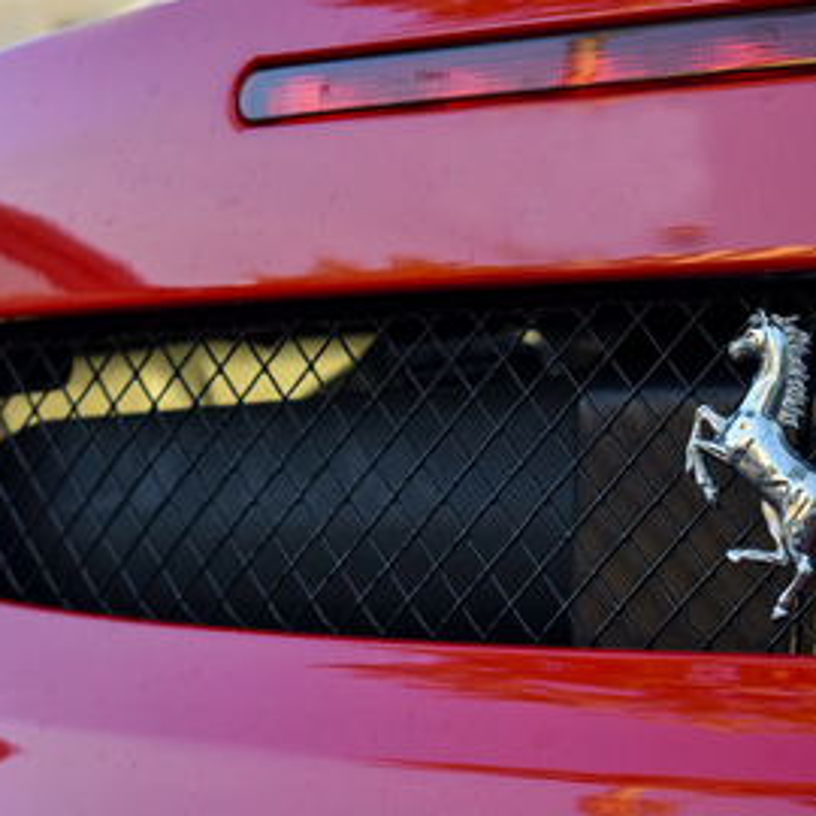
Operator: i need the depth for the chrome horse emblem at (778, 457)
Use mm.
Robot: ~1083 millimetres
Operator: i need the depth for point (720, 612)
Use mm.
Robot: ~1116 millimetres
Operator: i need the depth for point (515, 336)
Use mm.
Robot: ~1169 millimetres
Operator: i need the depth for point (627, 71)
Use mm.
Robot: ~1101 millimetres
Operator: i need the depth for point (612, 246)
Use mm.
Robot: ~1091 millimetres
